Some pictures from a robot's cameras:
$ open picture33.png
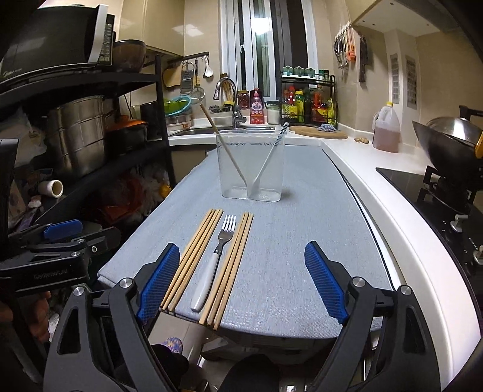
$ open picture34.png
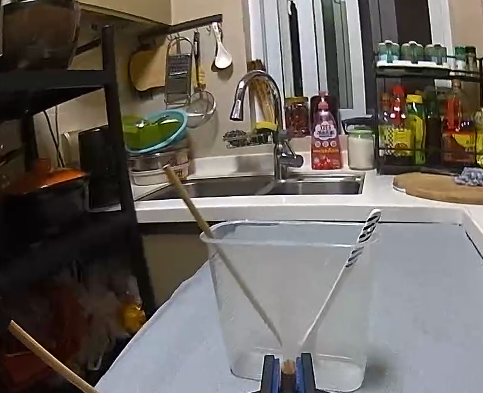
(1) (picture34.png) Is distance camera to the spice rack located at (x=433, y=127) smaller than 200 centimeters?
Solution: Yep
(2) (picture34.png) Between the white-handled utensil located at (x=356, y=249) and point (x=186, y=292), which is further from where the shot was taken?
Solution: Looks like point (x=186, y=292).
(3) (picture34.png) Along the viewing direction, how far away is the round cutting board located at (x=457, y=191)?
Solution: Approximately 79.5 centimeters.
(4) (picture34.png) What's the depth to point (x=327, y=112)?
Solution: Maybe 129.1 centimeters.
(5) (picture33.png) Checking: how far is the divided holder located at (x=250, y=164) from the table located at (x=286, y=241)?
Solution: Around 18.4 centimeters, point to point.
